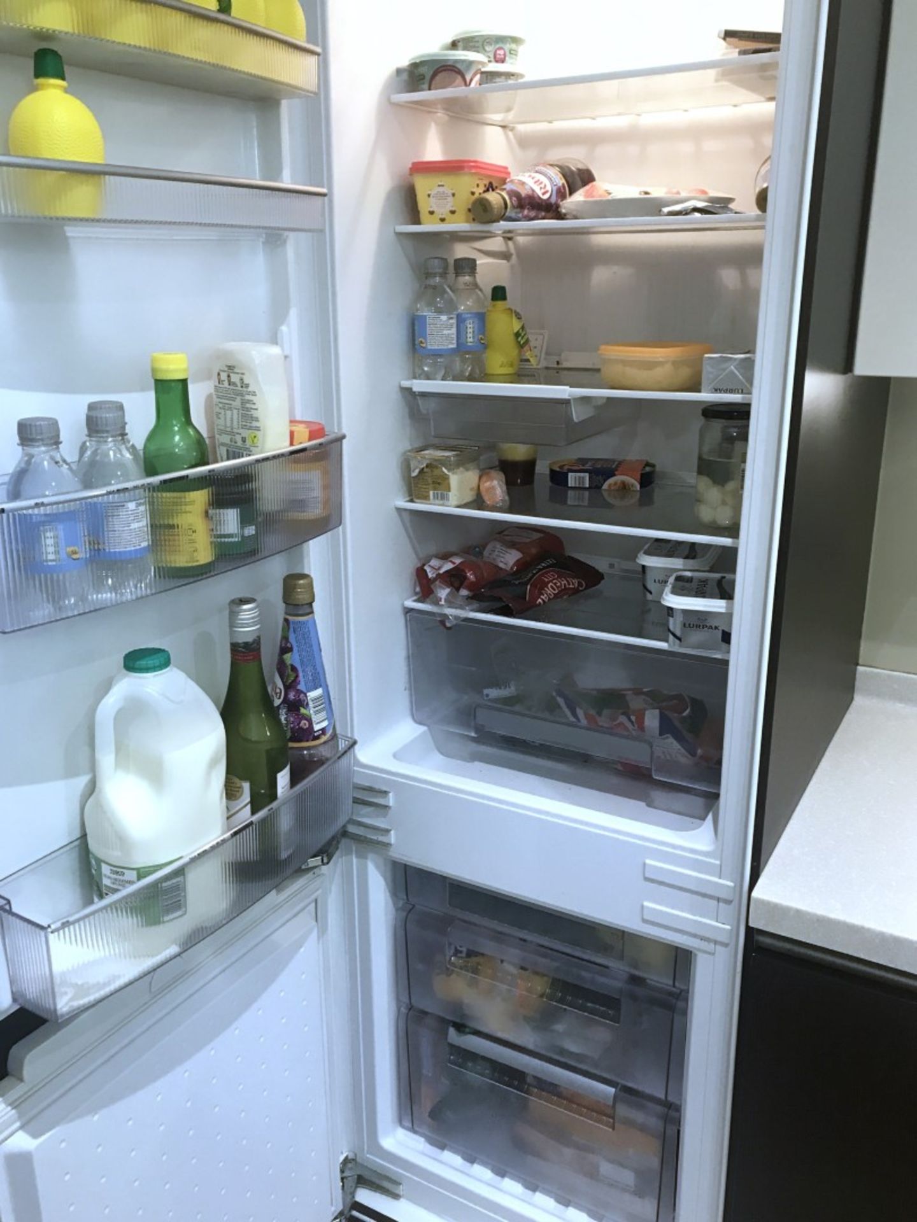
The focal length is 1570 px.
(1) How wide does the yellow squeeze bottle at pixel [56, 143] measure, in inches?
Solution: roughly 3.3 inches
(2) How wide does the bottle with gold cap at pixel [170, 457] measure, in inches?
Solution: roughly 2.2 inches
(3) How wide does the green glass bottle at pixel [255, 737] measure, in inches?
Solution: roughly 2.6 inches
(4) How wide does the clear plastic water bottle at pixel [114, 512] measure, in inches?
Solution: roughly 2.3 inches
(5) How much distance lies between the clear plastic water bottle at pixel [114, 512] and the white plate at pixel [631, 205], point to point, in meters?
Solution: roughly 0.725 meters
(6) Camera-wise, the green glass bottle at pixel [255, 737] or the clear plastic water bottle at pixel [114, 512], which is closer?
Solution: the clear plastic water bottle
